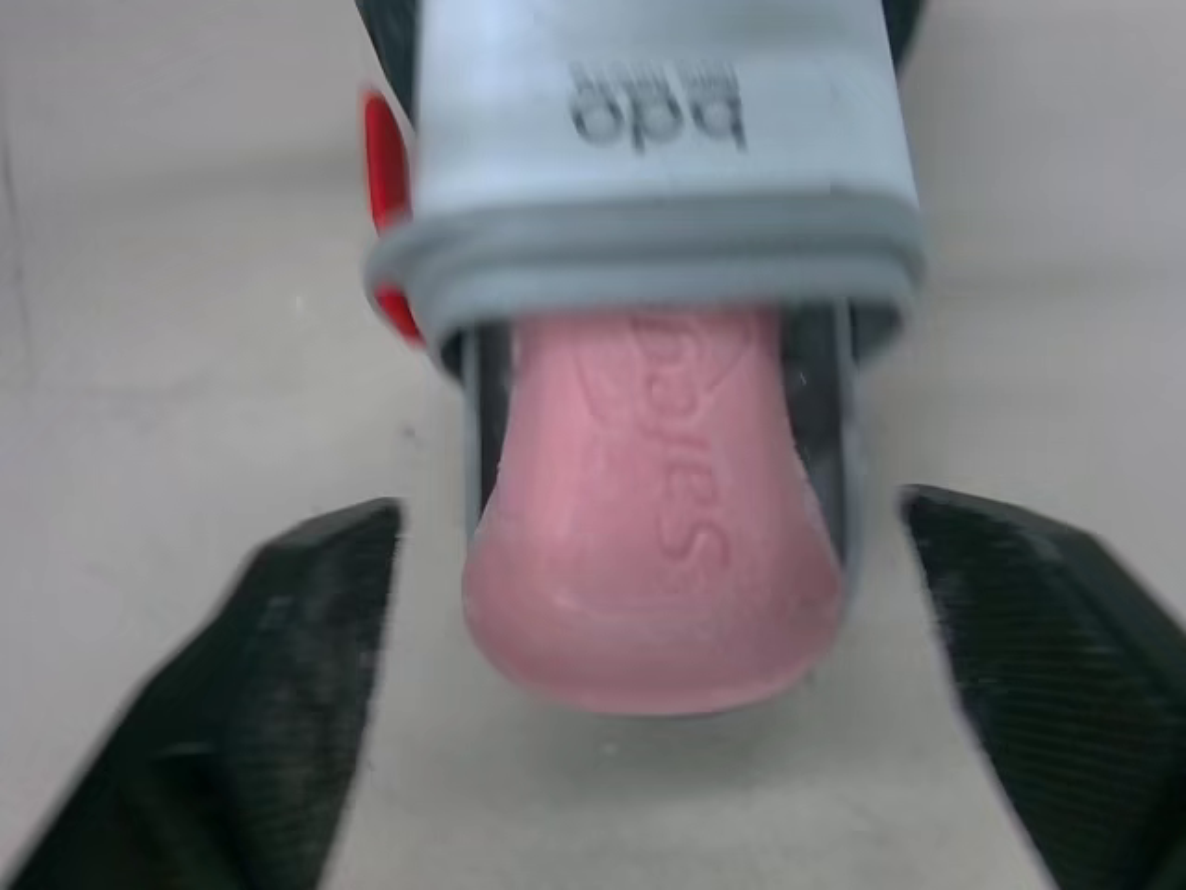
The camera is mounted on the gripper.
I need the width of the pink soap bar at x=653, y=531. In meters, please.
about 0.042 meters
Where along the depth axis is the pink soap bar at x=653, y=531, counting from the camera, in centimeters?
about 8.4 centimeters
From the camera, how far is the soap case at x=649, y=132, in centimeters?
about 9.1 centimeters
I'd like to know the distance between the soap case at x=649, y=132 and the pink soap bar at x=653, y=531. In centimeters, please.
about 4.9 centimeters
